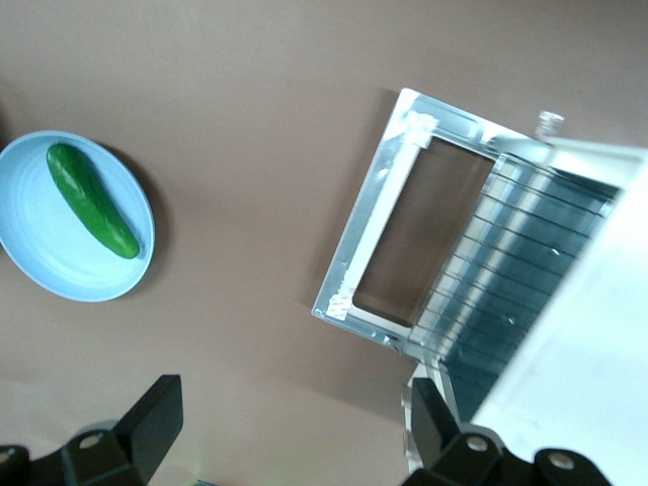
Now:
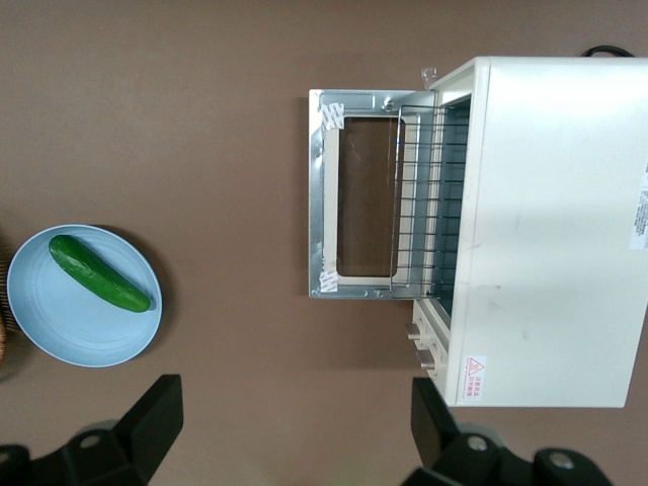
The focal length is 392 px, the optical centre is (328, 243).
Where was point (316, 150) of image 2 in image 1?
[383, 160]
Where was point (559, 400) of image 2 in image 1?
out of view
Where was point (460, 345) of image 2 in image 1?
hidden
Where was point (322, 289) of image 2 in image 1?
[328, 311]
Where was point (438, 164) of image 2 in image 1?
[514, 235]
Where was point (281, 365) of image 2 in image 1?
[255, 364]
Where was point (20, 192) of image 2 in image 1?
[35, 77]
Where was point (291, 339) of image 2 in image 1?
[274, 344]
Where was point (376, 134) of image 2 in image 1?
[458, 167]
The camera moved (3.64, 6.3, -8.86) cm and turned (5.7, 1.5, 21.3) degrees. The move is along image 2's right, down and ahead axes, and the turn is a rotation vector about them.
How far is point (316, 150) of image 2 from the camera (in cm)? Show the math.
Same point in image 1: (383, 160)
Lens distortion: small
Without the rotation = (383, 160) rotated by (-5.7, -1.5, -21.3) degrees = (346, 187)
Parallax in y = 187 − 150 = 37 px
Pixels from centre = 187 − 243 = -56 px
Depth = (focal length × move down − pixels from centre × move ahead) ÷ parallax = (392 × 6.3 − (-56) × (-8.86)) ÷ 37 = (2469.6 − 496.16) ÷ 37 = 1973.44 ÷ 37 = 53.3 cm
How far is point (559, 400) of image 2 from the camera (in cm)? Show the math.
Same point in image 1: out of view, so can't triangulate
Depth ≈ 42.6 cm
